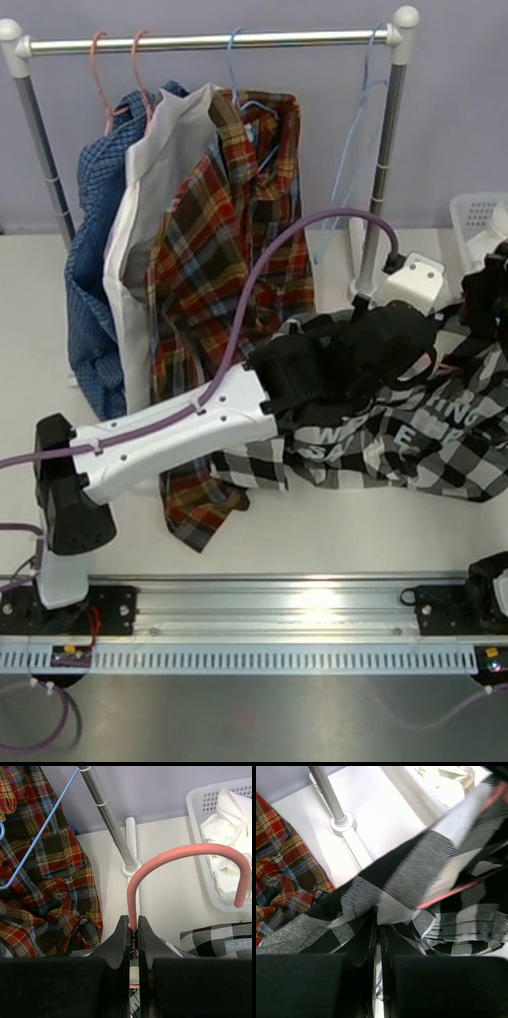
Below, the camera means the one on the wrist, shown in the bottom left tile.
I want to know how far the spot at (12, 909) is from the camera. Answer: 405 mm
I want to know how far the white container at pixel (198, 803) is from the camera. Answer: 546 mm
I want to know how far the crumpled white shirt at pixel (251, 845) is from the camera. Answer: 440 mm
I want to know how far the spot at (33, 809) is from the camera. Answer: 420 mm
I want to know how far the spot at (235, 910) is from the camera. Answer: 375 mm
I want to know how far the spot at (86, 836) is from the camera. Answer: 696 mm
